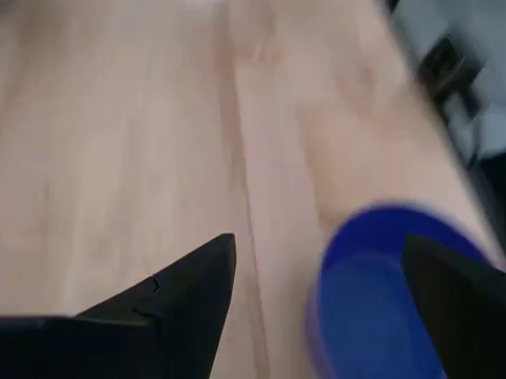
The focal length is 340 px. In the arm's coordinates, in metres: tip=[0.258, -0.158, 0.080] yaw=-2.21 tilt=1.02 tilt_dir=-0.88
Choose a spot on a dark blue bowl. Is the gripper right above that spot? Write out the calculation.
Dark blue bowl: pixel (378, 279)
Where the gripper would land: (247, 327)
Gap right in the image: about 0.088 m
Gap up in the image: about 0.038 m
Image right, in the arm's axes = (cos(yaw), sin(yaw)) = (cos(-2.21), sin(-2.21)) = (-0.597, -0.803)
Image up, in the arm's axes = (-sin(yaw), cos(yaw)) = (0.803, -0.597)
Move = gap right * image right + gap up * image up = 0.088 * (-0.597, -0.803) + 0.038 * (0.803, -0.597) = (-0.022, -0.093) m
Goal = tip + move = (0.258, -0.158) + (-0.022, -0.093) = (0.236, -0.251) m
Length of the move = sqrt((-0.022)^2 + (-0.093)^2) = 0.096 m
Lined up (within 0.02 m)? 0.096 >= 0.02, so no
